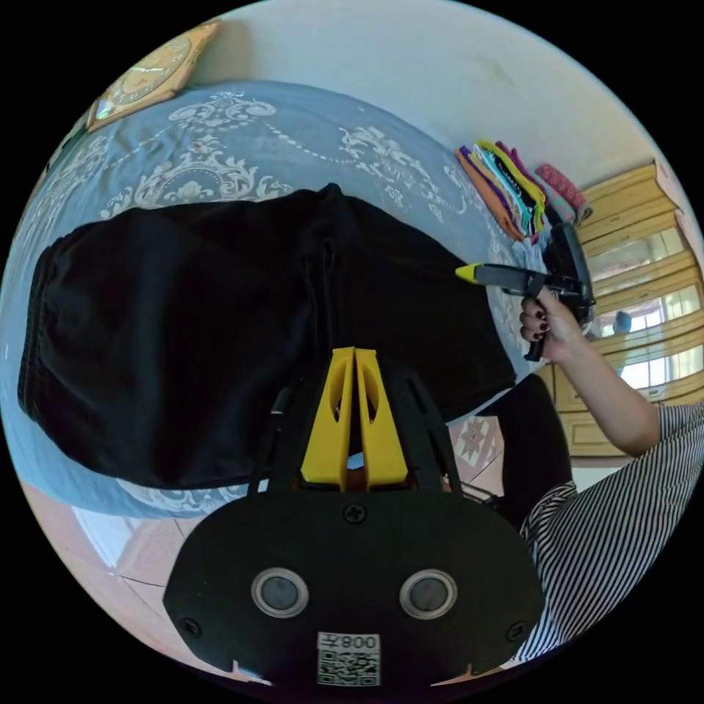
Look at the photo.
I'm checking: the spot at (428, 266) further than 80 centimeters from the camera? no
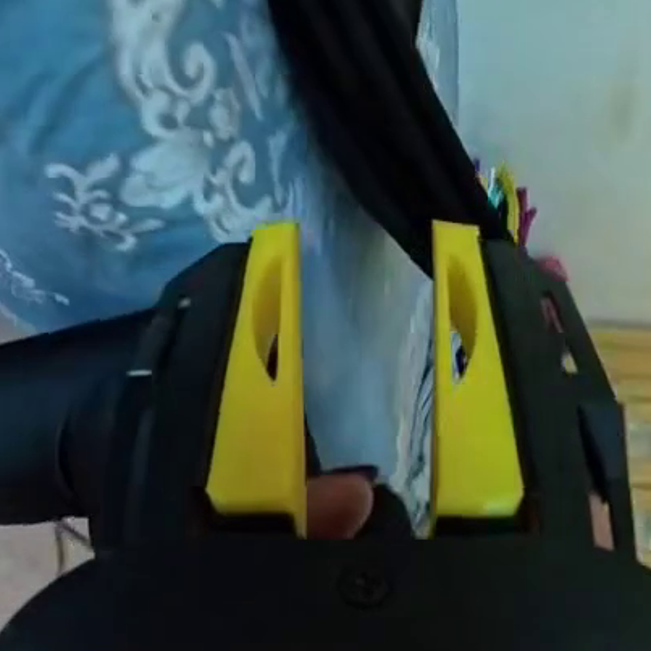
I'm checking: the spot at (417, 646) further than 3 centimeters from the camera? yes
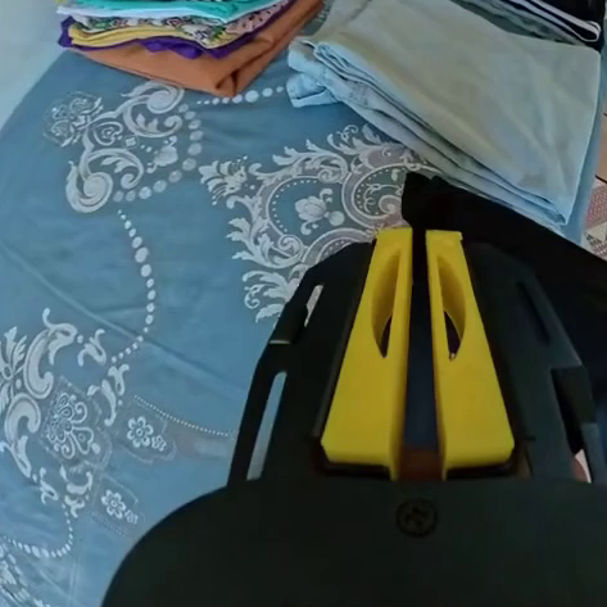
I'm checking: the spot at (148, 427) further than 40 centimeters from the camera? yes
